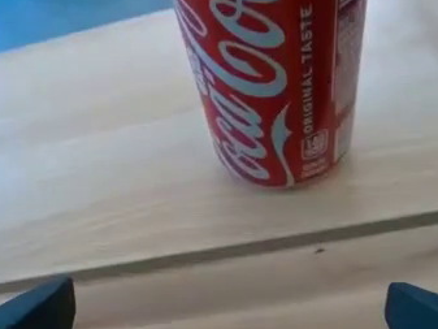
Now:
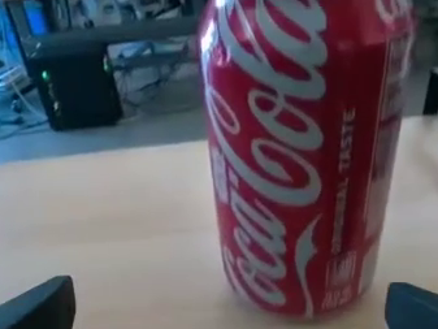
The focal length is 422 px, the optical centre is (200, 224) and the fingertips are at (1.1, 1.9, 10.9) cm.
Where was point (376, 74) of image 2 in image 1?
out of view
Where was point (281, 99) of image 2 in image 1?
[240, 4]
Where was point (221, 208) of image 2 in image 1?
[203, 98]
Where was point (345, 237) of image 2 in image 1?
[315, 118]
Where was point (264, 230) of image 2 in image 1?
[242, 119]
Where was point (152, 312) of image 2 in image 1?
[155, 193]
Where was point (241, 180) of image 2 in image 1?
[215, 77]
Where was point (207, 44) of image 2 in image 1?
out of view
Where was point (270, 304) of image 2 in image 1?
[256, 179]
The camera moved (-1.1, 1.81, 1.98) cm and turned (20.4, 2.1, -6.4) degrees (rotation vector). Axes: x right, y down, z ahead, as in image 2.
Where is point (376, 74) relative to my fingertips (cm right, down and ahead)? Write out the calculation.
In image 1: out of view, so can't triangulate
Depth by eye ~ 11.2 cm
Right of the camera = (x - centre x) * depth / focal length = (376 - 200) * 11.2 / 422 = 4.7 cm
Down from the camera = (y - centre y) * depth / focal length = (74 - 224) * 11.2 / 422 = -4.0 cm
From the fingertips = (right, down, depth) - fingertips = (4.7, -4.0, 11.2) - (1.1, 1.9, 10.9) = (3.6, -5.9, 0.3) cm
Between the fingers? no
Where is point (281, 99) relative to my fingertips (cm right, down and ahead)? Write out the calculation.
In image 1: (240, 4)
Lens distortion: small
Without the rotation = (240, 4) rotated by (-20.4, -2.1, 6.4) degrees = (235, 176)
Disparity in y = 176 - 99 = 77 px
Pixels from centre = 176 - 224 = -48 px
Depth = (focal length * move down - pixels from centre * move ahead) / disparity = (422 * 1.81 - (-48) * 1.98) / 77 = (763.82 - (-95.04)) / 77 = 858.86 / 77 = 11.2 cm
Right of the camera = (x - centre x) * depth / focal length = (281 - 200) * 11.2 / 422 = 2.1 cm
Down from the camera = (y - centre y) * depth / focal length = (99 - 224) * 11.2 / 422 = -3.3 cm
From the fingertips = (right, down, depth) - fingertips = (2.1, -3.3, 11.2) - (1.1, 1.9, 10.9) = (1.0, -5.2, 0.3) cm
Between the fingers? no
